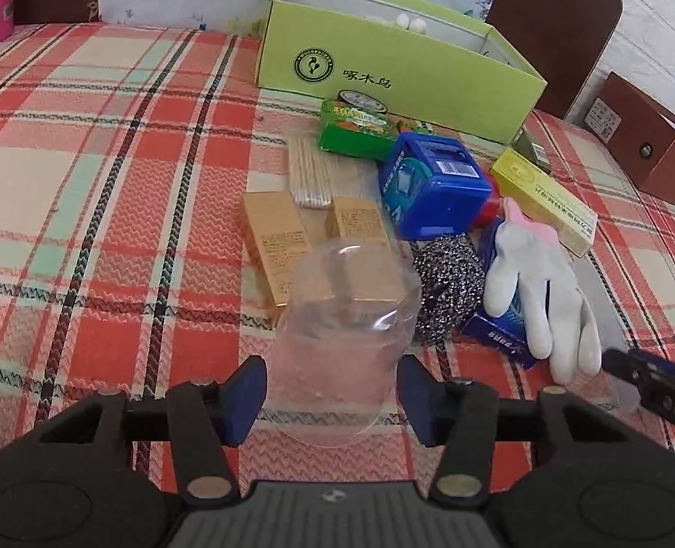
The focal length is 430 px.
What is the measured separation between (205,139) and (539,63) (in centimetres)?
48.5

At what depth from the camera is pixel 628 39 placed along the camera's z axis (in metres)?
0.48

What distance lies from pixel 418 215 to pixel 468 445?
207 millimetres

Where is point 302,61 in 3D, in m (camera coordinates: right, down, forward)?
(-0.030, -0.184, 0.334)

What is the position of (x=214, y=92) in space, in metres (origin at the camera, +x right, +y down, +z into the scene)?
(-0.106, -0.155, 0.328)

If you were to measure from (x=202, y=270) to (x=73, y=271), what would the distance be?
74 millimetres

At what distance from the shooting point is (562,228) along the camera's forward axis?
33.9 centimetres

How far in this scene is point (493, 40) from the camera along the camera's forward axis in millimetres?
444

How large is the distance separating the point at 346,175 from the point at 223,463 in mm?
252

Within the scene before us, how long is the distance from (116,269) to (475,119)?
35.5cm

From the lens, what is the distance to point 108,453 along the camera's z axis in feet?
0.21

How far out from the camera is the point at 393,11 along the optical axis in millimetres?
430

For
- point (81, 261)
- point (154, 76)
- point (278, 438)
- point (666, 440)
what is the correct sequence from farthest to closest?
1. point (154, 76)
2. point (666, 440)
3. point (81, 261)
4. point (278, 438)

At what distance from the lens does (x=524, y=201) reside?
1.143ft

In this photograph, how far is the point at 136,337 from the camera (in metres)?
0.18

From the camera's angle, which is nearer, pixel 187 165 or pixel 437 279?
pixel 437 279

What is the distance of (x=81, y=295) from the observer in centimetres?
18.9

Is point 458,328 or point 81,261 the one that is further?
point 458,328

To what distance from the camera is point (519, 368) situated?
0.791ft

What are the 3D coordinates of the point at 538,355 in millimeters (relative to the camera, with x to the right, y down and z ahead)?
(116, 48, 222)

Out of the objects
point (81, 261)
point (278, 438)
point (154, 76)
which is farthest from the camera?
point (154, 76)

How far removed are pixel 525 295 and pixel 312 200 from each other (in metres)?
0.15

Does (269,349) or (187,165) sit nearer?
(269,349)
